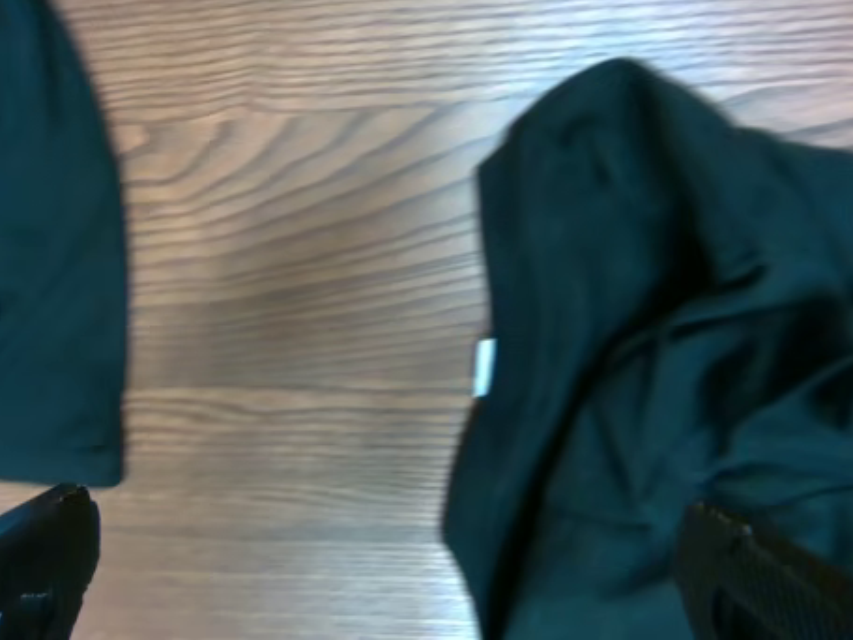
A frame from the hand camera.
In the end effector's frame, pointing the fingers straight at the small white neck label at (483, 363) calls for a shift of 4 cm to the right and 7 cm down.
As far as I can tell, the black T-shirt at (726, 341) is 24 cm from the camera.
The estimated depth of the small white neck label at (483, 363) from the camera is 27 cm.
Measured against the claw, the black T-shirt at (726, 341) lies right.
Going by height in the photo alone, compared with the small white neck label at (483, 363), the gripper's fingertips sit lower.
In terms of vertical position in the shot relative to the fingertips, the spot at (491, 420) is further up.
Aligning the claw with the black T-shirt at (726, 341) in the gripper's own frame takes 14 cm to the right and 5 cm down.
